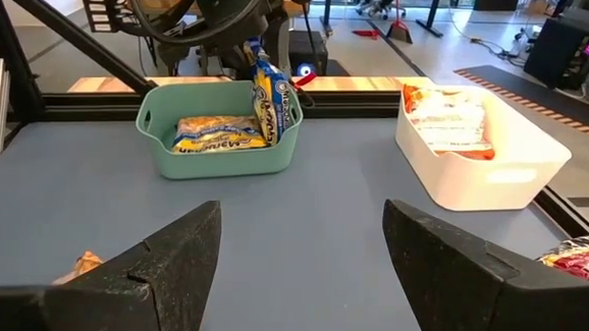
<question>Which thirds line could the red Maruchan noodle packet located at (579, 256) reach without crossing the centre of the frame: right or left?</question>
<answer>right</answer>
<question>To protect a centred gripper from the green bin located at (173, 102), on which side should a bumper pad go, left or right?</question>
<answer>left</answer>
